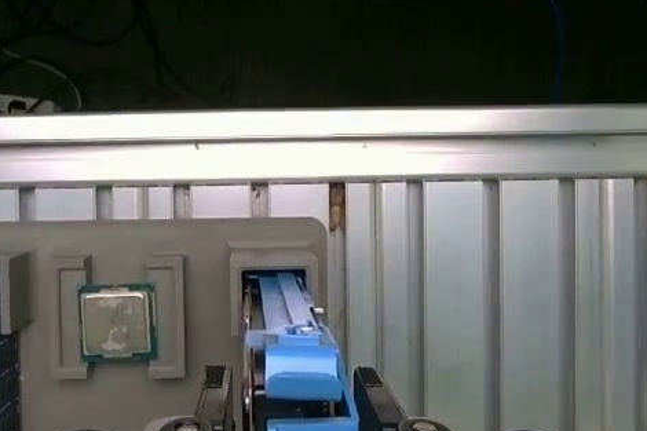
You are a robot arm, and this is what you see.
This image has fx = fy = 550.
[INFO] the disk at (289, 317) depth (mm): 166
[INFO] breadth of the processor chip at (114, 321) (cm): 4
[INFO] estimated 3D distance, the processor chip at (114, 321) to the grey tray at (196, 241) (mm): 54
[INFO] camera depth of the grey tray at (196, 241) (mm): 270
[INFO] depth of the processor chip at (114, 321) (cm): 26
